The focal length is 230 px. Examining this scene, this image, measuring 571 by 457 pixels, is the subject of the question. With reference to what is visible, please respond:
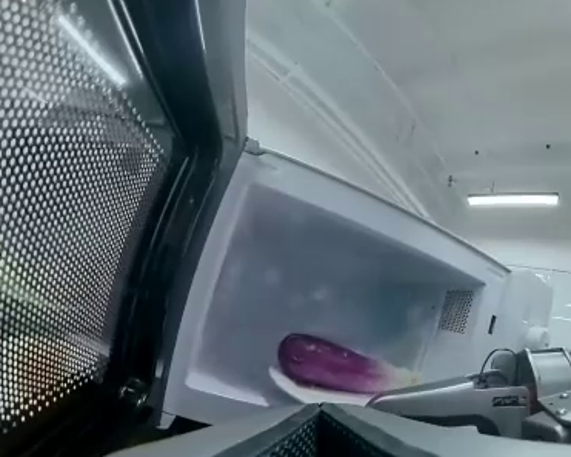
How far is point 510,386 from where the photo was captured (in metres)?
0.08

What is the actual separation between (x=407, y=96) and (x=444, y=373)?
3.47m

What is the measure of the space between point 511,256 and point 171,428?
14.538 ft

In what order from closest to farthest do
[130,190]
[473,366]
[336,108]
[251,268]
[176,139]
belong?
[130,190] < [176,139] < [473,366] < [251,268] < [336,108]

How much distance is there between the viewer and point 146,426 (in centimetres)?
11.4

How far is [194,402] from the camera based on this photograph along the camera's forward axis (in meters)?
0.15

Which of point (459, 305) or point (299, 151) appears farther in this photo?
point (299, 151)

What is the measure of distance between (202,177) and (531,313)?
1.175ft

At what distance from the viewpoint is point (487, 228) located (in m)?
3.12

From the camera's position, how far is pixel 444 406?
96mm

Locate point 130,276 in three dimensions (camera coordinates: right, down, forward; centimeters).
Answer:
(-8.2, 2.1, 11.2)

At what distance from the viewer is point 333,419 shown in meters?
0.07

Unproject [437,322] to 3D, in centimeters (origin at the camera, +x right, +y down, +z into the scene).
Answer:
(20.4, 11.9, 25.0)

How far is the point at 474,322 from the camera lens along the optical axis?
195 mm

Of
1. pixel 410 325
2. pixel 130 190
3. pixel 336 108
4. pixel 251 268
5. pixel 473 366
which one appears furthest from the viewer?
pixel 336 108

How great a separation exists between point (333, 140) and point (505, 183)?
115.27 inches

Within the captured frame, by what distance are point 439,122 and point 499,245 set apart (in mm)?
2197

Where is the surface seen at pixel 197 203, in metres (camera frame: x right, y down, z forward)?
(-0.052, -0.016, 0.141)

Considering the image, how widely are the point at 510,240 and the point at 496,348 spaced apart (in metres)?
4.23

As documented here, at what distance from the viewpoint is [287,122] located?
8.565 feet

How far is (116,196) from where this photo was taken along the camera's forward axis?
87mm

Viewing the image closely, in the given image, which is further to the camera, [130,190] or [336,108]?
[336,108]

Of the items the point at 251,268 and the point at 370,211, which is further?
the point at 251,268
